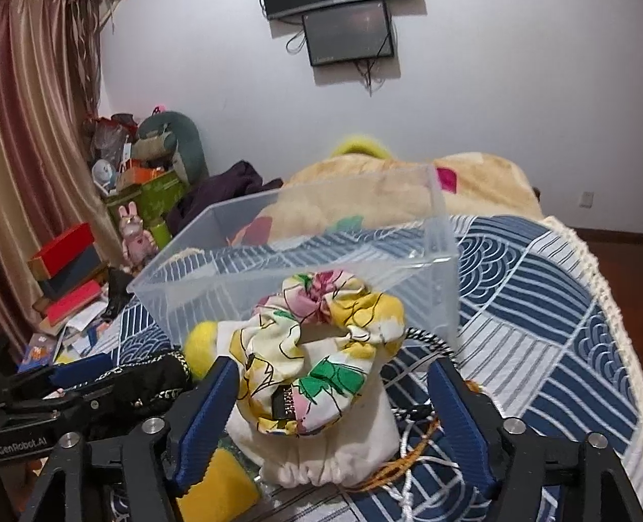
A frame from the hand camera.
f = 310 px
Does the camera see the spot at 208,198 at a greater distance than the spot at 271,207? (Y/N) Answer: Y
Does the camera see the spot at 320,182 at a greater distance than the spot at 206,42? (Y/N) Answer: N
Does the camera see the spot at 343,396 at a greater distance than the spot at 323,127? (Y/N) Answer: N
